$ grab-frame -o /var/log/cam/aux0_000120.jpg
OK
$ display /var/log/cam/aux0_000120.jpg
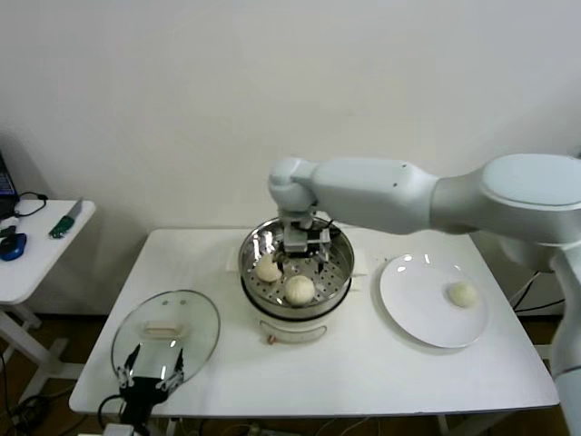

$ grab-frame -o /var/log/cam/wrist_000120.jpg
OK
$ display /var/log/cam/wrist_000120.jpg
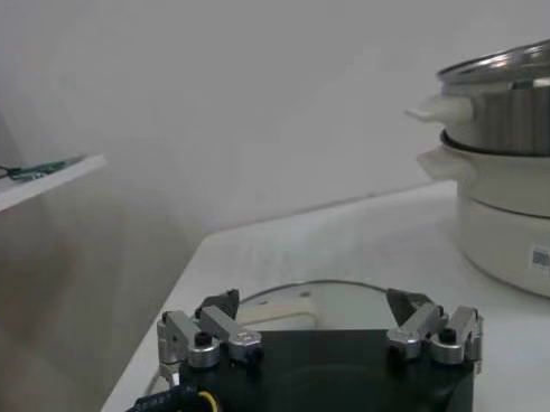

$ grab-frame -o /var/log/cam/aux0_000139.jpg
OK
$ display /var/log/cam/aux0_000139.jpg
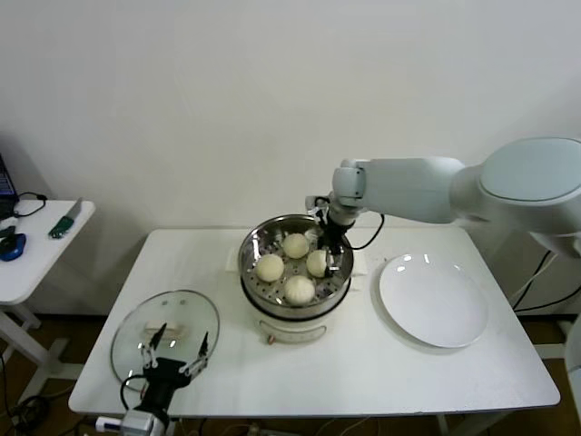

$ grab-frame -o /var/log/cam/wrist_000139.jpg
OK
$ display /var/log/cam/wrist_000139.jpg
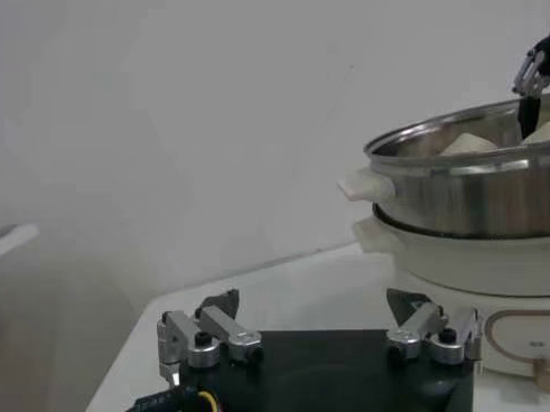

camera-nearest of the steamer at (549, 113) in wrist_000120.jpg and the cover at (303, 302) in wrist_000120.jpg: The steamer.
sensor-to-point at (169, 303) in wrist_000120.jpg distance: 537 mm.
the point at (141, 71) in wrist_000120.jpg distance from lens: 685 mm.
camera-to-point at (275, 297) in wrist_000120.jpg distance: 465 mm.
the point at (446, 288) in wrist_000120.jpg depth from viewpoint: 396 mm.
